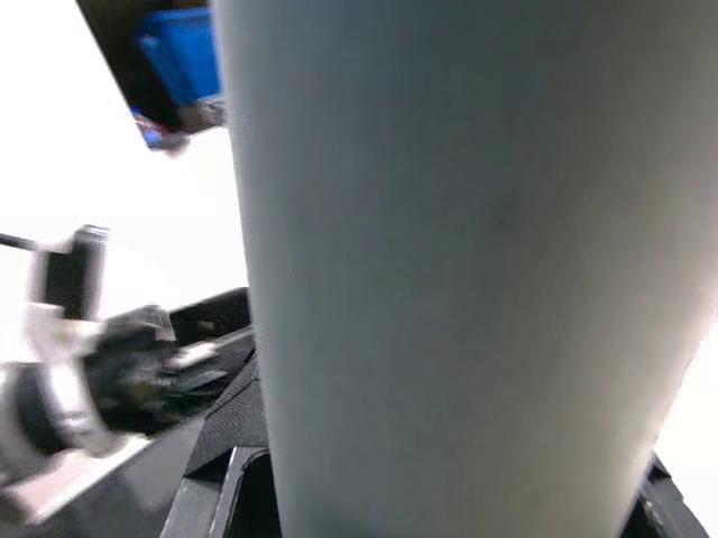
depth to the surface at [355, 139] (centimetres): 3.9
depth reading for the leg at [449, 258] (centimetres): 4.0
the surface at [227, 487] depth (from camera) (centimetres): 6.0
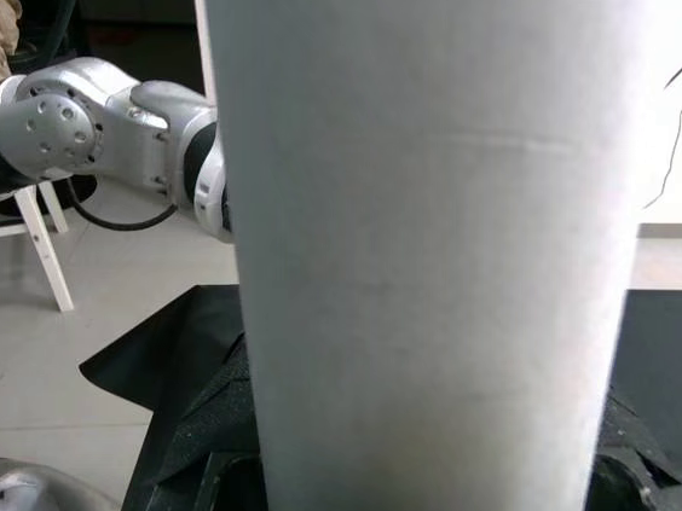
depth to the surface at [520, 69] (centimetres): 3.8
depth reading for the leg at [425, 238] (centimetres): 4.4
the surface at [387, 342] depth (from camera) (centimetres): 4.8
